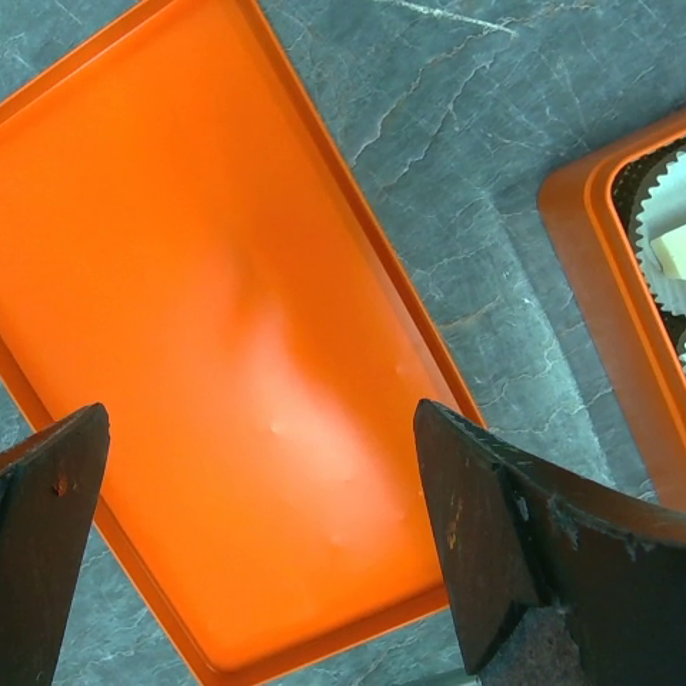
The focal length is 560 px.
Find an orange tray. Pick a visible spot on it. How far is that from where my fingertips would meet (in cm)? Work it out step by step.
Where the fingertips would meet: at (260, 415), depth ≈ 14.9 cm
Orange tray: at (152, 236), depth ≈ 27.6 cm
Ahead = object depth - fingertip depth = 27.6 - 14.9 = 12.7 cm
Right of the fingertips ≈ -5.5 cm
Down from the fingertips ≈ -7.2 cm
Straight-line distance = √(ahead² + right² + down²) = √(12.7² + (-5.5)² + (-7.2)²) = 15.6 cm
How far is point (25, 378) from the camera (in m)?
0.298
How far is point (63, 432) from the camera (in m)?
0.119
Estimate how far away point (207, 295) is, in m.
0.279
